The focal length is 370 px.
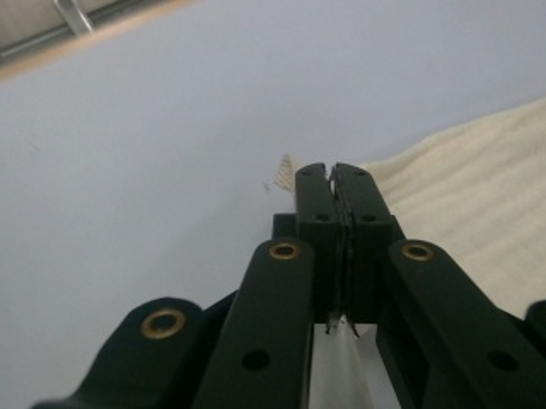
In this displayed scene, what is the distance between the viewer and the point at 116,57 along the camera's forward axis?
194 millimetres

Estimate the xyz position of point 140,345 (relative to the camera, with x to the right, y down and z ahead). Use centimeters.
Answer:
(-2.0, 2.1, 5.7)

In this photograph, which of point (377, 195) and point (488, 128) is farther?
point (488, 128)

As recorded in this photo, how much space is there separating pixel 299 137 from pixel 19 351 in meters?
0.123

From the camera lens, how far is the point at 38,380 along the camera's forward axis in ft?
0.385

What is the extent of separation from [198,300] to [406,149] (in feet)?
0.328

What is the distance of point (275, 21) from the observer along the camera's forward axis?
0.200 meters

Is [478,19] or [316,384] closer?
[316,384]

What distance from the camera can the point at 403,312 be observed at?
0.066m

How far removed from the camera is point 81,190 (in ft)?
0.502

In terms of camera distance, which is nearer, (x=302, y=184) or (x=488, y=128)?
(x=302, y=184)

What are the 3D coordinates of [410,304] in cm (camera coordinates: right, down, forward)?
(2.4, 1.8, 6.3)

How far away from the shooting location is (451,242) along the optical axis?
0.417ft

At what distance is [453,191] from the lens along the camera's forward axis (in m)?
0.138

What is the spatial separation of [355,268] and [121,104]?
0.464 ft

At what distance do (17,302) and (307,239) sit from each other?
10.7 centimetres

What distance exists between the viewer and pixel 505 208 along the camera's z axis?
0.433ft

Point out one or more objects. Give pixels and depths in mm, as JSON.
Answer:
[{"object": "cloth", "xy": [540, 196], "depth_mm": 133}]
